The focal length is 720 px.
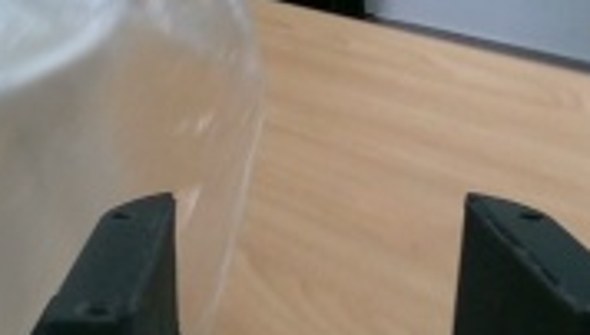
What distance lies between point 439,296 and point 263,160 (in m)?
0.134

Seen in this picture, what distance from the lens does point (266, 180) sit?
1.234 ft

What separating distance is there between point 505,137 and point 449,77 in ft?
0.259

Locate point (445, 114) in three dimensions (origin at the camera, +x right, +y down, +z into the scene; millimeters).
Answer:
(88, -31, 431)

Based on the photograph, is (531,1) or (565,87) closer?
(565,87)

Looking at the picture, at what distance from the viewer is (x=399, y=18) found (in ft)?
6.534

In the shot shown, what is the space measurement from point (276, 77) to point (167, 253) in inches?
15.50

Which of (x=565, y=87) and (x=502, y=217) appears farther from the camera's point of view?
(x=565, y=87)

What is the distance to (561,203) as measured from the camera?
35.1 centimetres

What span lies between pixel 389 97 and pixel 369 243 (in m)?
0.146

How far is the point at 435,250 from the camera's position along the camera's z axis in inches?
12.73

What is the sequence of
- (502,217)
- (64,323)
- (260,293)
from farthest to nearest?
(260,293) → (502,217) → (64,323)

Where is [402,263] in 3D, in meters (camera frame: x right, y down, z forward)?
(0.047, 0.042, 0.316)

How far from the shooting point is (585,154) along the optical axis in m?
0.389

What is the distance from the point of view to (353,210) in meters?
0.351

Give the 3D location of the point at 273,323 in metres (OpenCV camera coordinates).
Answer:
(-0.009, 0.063, 0.286)

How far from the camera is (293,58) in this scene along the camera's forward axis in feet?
1.664

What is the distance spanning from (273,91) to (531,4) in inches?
59.24

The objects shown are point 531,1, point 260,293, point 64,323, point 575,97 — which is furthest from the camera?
point 531,1

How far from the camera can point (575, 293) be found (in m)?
0.078

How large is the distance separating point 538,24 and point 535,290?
186.7 cm

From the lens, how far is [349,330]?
282 millimetres
